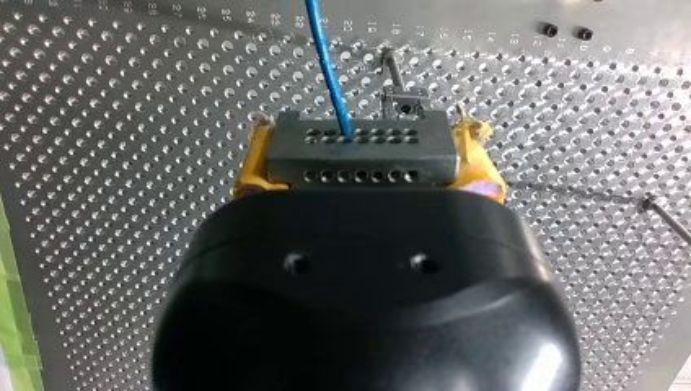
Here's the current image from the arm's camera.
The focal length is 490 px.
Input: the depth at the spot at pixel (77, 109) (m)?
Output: 0.446 m
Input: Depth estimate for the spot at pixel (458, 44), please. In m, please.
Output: 0.415 m
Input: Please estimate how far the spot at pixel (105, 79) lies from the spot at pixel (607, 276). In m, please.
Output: 0.548 m
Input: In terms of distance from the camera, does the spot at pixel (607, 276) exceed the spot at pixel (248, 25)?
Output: Yep
